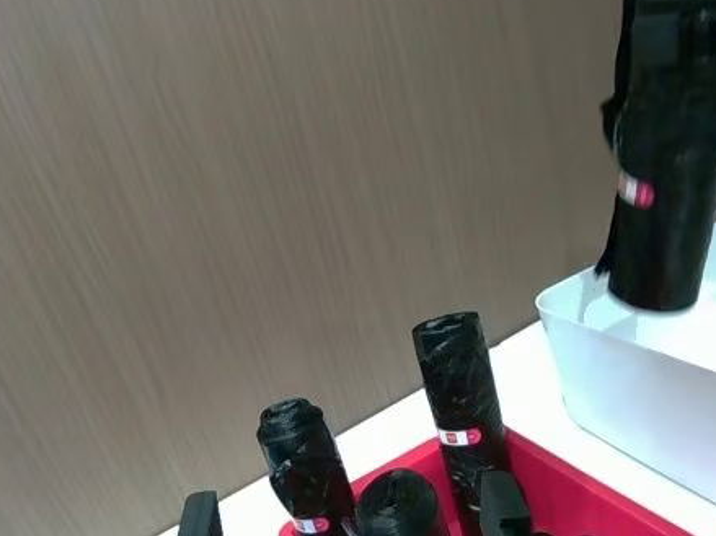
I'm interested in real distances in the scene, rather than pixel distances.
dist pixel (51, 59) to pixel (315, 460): 34.7 cm
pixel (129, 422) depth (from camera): 53.0 cm
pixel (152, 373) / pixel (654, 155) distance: 41.2 cm
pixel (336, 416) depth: 63.4 cm
